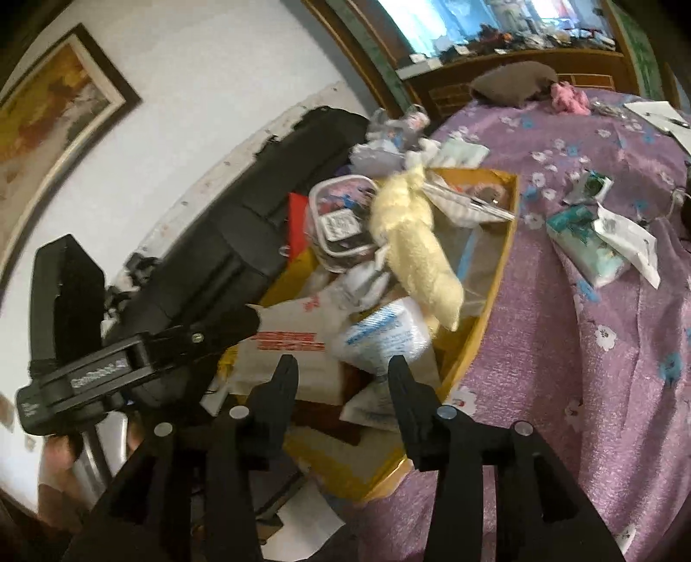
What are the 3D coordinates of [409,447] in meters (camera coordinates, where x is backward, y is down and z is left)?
(-0.069, 0.047, -0.020)

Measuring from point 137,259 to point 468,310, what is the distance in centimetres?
124.8

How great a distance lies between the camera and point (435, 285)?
0.131 m

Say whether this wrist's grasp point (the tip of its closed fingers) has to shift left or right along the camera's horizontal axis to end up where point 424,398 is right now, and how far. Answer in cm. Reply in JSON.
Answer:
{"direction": "right", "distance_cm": 2.8}

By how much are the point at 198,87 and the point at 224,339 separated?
4.827ft

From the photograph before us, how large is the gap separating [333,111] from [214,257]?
976mm

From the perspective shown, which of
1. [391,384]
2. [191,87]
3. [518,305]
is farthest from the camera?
[191,87]

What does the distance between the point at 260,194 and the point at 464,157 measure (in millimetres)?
955

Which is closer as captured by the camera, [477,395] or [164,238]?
[477,395]

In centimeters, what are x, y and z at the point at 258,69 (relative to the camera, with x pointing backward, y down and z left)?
(-104.2, -123.9, 46.8)

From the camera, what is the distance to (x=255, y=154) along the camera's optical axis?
1.186 metres

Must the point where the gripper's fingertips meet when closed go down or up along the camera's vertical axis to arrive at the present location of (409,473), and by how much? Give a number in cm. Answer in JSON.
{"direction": "down", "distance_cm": 7.3}

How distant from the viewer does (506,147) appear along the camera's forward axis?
297 mm

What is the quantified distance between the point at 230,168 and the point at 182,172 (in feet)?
0.827

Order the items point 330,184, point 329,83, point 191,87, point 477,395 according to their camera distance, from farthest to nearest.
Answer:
point 329,83 → point 191,87 → point 330,184 → point 477,395

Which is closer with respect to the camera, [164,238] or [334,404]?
[334,404]

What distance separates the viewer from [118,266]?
918 mm

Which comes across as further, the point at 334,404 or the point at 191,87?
the point at 191,87

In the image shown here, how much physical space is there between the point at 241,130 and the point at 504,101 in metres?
1.225

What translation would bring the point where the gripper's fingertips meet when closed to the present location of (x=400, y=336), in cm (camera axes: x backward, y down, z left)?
(-2.4, -1.1, -3.3)

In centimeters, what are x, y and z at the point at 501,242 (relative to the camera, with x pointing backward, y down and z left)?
(-16.6, -3.6, -11.5)

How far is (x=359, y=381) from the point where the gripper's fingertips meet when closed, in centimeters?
5.1

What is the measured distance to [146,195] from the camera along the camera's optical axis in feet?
3.061

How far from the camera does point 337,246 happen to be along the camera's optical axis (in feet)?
0.725

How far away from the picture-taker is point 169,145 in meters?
0.928

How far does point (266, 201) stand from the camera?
108.0 centimetres

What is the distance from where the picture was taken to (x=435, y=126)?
1.072 m
